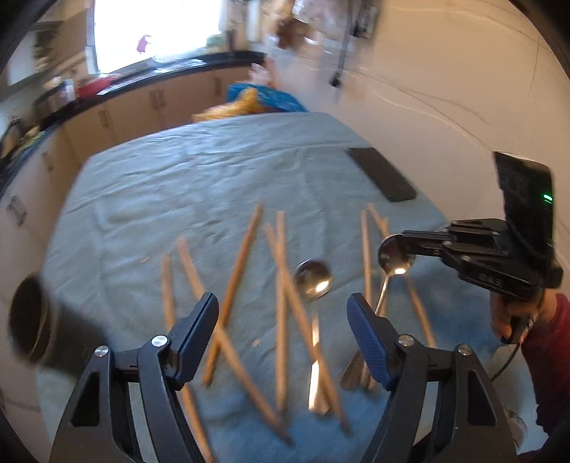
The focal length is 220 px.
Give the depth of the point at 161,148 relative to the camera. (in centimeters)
38.7

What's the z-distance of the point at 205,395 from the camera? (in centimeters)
14.7

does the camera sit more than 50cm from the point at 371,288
Nope

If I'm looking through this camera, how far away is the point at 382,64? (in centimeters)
41.3

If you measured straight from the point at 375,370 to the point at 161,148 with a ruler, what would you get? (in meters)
0.499

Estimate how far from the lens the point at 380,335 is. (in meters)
0.070

